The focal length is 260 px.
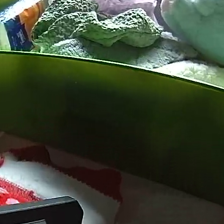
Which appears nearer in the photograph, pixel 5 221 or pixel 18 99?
pixel 5 221

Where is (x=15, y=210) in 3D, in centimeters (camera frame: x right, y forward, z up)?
(-2.7, 6.7, -2.8)

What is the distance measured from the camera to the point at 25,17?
0.790 feet

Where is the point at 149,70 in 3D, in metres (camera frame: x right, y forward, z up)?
(0.015, 0.102, 0.017)

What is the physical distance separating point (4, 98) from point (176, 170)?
0.108 meters

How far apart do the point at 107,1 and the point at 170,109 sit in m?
0.125

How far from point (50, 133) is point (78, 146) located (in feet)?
0.065

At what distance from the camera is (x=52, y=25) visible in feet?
0.539

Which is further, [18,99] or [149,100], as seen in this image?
[18,99]

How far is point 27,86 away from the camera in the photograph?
0.440 ft

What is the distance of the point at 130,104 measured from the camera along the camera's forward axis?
4.56 inches

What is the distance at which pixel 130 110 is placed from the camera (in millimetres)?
118

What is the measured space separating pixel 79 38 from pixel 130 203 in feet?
0.332

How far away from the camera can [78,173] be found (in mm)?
116

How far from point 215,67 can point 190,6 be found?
0.048 m

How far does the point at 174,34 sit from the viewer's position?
20.1 centimetres

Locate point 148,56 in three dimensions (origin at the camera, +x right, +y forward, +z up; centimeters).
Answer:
(2.6, 17.1, 3.7)

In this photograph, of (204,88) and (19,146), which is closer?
(204,88)

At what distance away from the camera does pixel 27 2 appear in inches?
9.85

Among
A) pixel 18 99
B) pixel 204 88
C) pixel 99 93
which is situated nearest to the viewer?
pixel 204 88

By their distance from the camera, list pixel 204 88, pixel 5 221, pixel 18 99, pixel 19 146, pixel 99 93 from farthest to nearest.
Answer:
pixel 19 146 → pixel 18 99 → pixel 99 93 → pixel 204 88 → pixel 5 221

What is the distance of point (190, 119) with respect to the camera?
10.8 cm

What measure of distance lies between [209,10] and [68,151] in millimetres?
145
